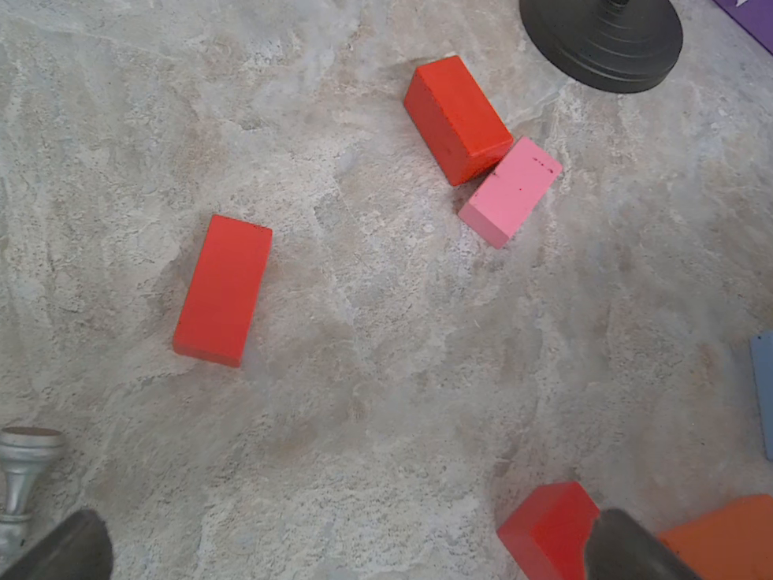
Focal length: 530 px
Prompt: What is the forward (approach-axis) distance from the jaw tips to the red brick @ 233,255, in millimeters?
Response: 141 millimeters

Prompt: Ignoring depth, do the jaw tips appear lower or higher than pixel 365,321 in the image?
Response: lower

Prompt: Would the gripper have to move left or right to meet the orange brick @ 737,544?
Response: right

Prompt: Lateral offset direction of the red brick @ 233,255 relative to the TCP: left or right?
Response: left

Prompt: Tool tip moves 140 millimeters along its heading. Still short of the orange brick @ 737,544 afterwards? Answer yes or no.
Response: no

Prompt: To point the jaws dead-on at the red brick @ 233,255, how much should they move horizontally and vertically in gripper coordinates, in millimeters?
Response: left 53 millimeters, down 30 millimeters

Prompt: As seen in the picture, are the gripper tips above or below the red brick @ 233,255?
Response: below

